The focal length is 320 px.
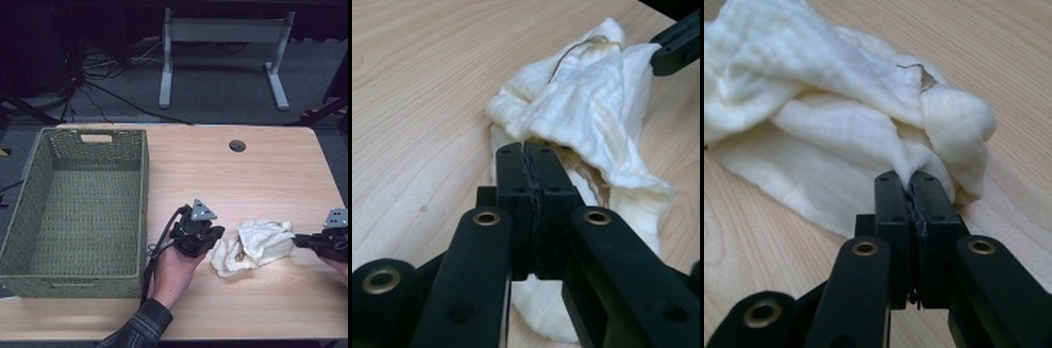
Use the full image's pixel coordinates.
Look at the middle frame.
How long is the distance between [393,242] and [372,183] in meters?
0.038

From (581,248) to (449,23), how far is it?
258 millimetres

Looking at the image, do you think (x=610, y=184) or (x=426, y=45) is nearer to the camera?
(x=610, y=184)

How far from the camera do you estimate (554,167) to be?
0.329 ft

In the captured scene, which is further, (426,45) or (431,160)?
(426,45)

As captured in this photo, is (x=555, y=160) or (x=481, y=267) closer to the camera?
(x=481, y=267)

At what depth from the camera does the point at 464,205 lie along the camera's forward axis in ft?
0.586

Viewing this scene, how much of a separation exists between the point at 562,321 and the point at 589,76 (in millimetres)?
129

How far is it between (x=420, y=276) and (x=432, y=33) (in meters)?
0.241

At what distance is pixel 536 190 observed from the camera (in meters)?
0.092

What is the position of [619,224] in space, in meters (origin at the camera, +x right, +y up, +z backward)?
(0.022, -0.012, -0.076)

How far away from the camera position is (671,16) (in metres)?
0.375

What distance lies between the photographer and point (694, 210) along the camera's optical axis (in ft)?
0.714

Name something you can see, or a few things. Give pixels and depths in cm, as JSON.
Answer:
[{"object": "cloth", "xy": [587, 109], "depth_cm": 16.7}]

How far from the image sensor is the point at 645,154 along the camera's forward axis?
23.7cm

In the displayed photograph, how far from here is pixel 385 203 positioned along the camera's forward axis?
0.167m

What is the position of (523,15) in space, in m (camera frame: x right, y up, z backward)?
(-0.003, 0.153, -0.303)

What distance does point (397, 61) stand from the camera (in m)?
0.228
